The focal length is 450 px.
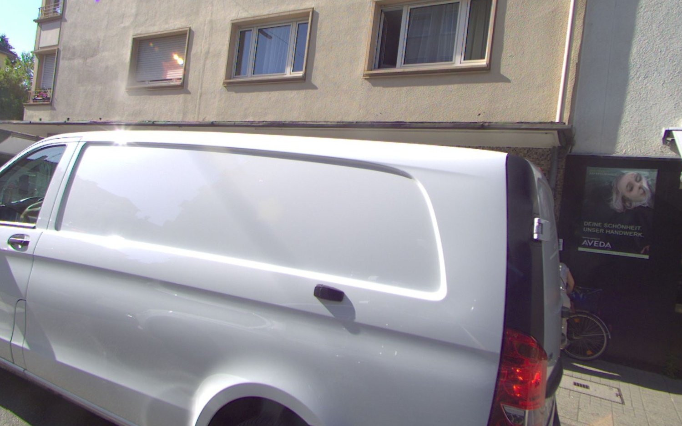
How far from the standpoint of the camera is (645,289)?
6.30 m

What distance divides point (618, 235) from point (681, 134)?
146 centimetres

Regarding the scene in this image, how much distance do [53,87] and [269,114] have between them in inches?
354

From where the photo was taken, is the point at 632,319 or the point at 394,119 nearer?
the point at 632,319

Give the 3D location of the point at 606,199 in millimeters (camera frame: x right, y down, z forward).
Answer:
(3801, -180, 6614)

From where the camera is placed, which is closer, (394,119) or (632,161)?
(632,161)

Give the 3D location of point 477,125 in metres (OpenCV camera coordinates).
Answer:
(1.91, -1.19, 6.42)

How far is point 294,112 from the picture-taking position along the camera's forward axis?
9420 mm

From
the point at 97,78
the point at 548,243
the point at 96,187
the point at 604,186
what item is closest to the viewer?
the point at 548,243

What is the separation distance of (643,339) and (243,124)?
7182 millimetres

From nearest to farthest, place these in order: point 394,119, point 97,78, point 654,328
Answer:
1. point 654,328
2. point 394,119
3. point 97,78

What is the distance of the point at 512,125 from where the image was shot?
6236 millimetres

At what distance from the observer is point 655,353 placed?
20.5ft

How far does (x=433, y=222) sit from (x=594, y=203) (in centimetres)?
602

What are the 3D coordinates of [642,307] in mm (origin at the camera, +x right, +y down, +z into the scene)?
(4109, 1243, 6306)

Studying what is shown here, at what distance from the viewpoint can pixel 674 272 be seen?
6.17 metres

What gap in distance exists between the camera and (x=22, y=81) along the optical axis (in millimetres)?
37845

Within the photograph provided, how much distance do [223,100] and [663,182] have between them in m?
8.51

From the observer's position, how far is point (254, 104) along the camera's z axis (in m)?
9.97

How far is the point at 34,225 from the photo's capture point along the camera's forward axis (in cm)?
284

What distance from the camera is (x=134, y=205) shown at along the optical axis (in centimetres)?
243

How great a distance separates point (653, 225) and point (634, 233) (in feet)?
0.80

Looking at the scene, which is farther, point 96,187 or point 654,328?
point 654,328
